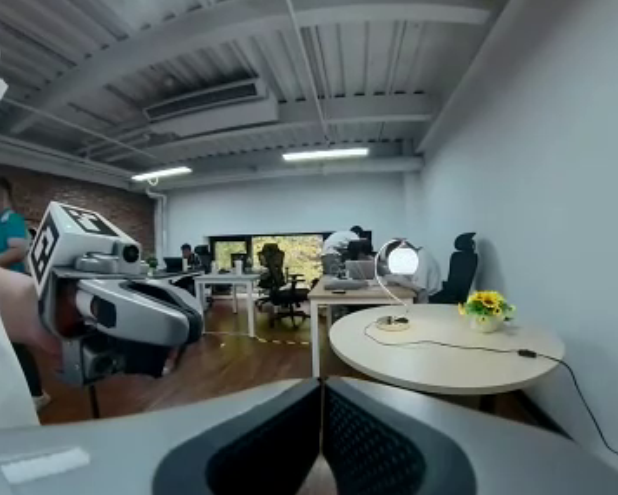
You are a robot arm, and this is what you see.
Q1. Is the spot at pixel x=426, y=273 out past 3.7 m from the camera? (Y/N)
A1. N

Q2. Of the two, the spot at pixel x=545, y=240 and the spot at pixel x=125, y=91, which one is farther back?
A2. the spot at pixel x=125, y=91

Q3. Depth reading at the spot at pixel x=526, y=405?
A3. 1.22 m

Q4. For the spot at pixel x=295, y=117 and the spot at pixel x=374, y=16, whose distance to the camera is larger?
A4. the spot at pixel x=295, y=117

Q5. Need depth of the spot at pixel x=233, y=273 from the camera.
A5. 3.23 m

